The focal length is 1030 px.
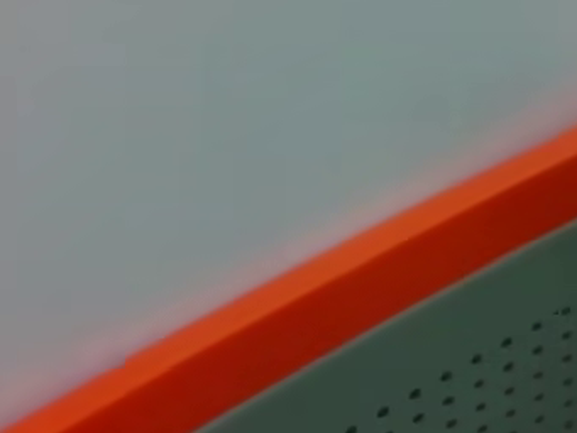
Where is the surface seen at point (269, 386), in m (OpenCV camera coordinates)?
(-0.004, 0.039, 0.237)

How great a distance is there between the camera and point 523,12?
9.09 inches

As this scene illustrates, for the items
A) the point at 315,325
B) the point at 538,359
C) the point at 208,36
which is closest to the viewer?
the point at 208,36

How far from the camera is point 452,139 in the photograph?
0.796ft

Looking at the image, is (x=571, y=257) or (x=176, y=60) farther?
(x=571, y=257)

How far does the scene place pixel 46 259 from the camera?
0.212 m

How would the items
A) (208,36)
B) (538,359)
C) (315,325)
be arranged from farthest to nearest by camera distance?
(538,359) → (315,325) → (208,36)

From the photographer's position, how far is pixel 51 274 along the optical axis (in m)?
0.214

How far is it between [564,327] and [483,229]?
0.173 ft

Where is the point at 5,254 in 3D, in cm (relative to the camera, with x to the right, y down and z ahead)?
(-5.6, 0.8, 20.9)

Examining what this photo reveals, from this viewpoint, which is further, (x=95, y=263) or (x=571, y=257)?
(x=571, y=257)

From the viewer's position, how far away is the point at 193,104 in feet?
0.686

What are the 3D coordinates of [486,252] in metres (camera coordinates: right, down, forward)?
(0.049, 0.009, 0.252)

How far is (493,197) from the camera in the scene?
9.58 inches

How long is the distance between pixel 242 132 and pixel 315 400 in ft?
0.231

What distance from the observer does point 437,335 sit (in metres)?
0.257

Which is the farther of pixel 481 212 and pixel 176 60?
pixel 481 212

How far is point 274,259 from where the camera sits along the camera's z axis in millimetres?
237

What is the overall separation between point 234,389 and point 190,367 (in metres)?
0.014

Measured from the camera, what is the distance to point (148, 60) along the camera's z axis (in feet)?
0.660

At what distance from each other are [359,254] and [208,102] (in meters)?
0.052

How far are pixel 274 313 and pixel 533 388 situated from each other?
99 mm

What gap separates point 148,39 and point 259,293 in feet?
0.210
